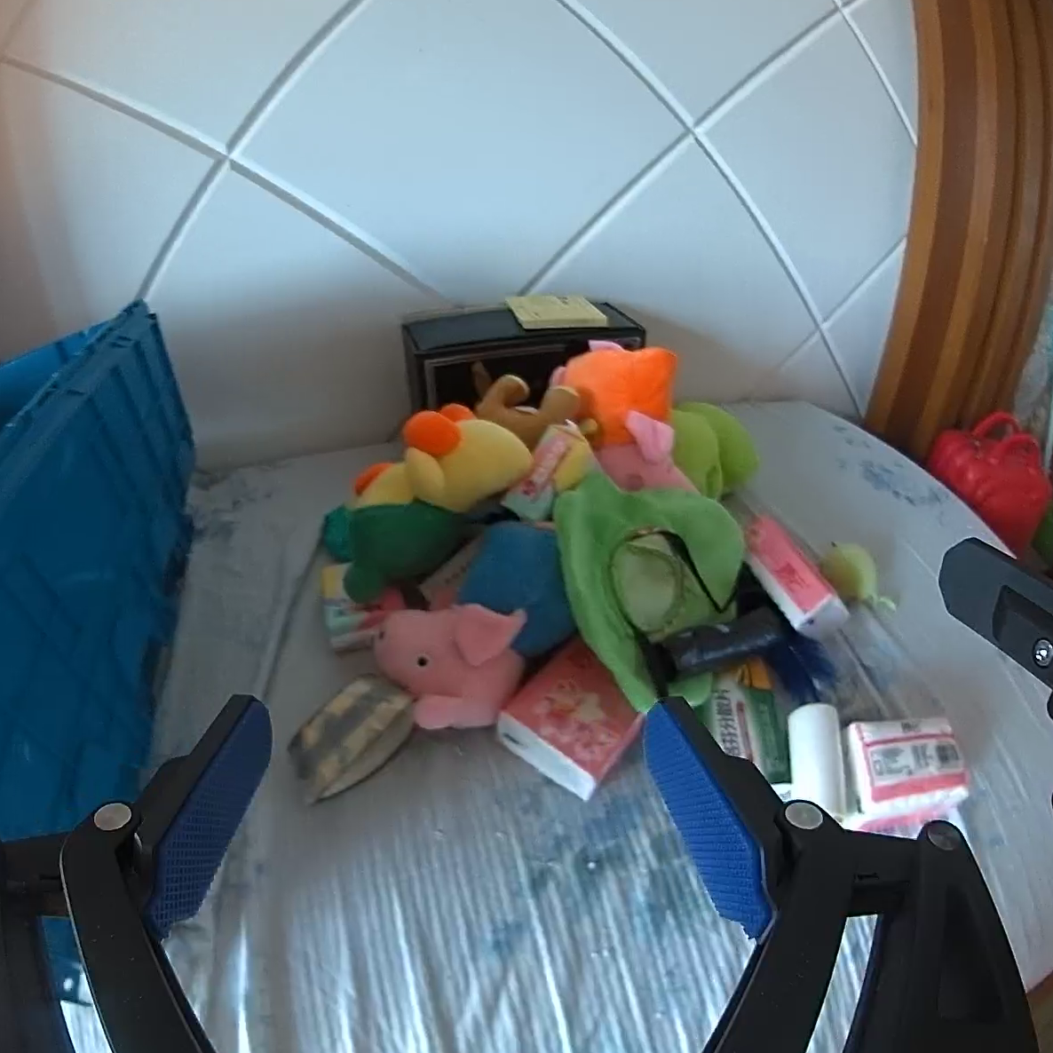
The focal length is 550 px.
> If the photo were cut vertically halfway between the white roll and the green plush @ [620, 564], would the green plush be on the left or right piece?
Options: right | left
left
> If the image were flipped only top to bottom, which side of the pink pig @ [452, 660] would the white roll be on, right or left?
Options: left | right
right
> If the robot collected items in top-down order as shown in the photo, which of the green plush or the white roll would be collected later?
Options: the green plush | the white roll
the white roll
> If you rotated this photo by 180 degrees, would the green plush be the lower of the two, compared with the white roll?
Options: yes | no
yes
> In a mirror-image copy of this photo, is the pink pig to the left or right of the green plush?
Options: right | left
right
